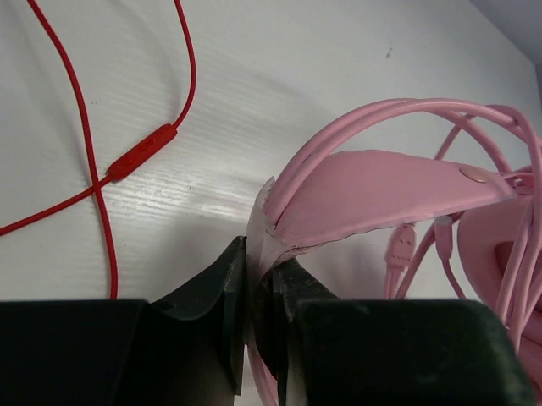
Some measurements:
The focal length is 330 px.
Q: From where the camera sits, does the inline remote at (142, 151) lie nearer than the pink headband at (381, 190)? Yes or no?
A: no
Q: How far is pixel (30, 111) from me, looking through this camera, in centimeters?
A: about 15.1 centimeters
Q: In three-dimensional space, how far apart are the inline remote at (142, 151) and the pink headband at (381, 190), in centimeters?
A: about 12.3 centimeters
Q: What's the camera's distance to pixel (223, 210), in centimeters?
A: about 19.8 centimeters
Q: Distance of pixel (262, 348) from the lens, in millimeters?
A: about 110 millimeters
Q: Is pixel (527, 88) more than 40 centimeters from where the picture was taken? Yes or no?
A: yes
